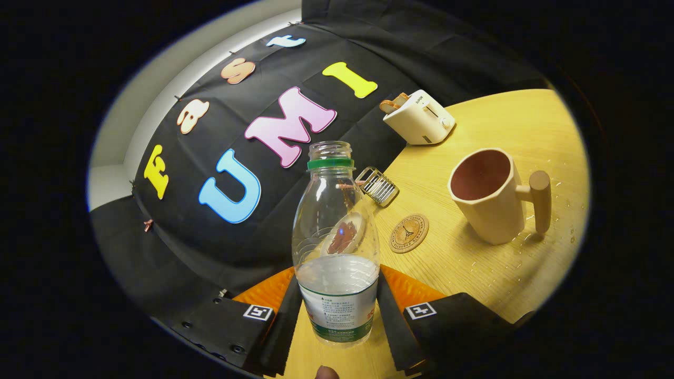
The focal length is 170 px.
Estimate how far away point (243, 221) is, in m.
0.670
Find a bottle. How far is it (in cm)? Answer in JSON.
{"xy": [335, 240], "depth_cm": 9.5}
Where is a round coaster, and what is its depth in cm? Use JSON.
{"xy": [410, 230], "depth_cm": 31.1}
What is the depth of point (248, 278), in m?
0.708
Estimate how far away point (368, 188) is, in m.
0.470
